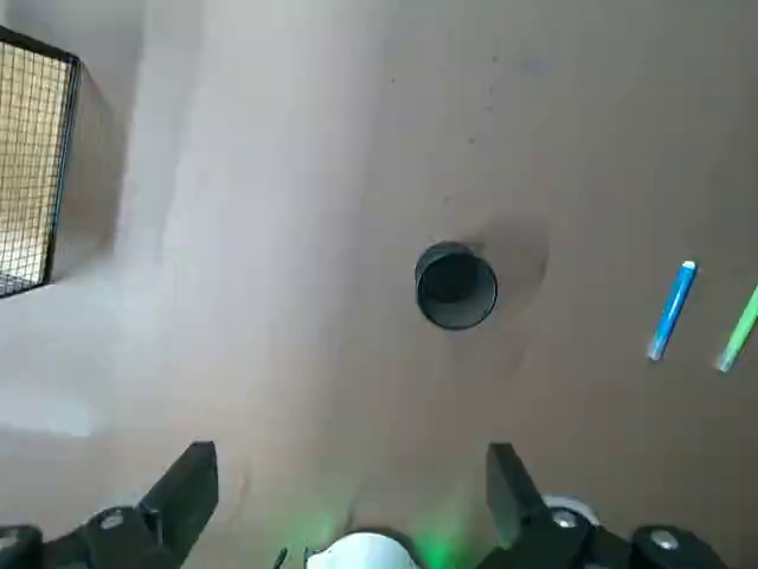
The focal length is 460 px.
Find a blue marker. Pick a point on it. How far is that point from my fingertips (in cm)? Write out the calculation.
Where the fingertips would meet: pixel (355, 447), depth ≈ 15.6 cm
Blue marker: pixel (688, 269), depth ≈ 58.3 cm
Forward = object depth - fingertip depth = 58.3 - 15.6 = 42.7 cm
Right of the fingertips ≈ 40.4 cm
Down from the fingertips ≈ -7.6 cm
Distance = √(forward² + right² + down²) = √(42.7² + 40.4² + (-7.6)²) = 59.3 cm
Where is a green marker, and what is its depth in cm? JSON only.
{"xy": [738, 338], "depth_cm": 60.1}
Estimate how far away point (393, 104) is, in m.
0.553
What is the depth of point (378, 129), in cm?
56.1
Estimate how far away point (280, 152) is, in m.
0.572
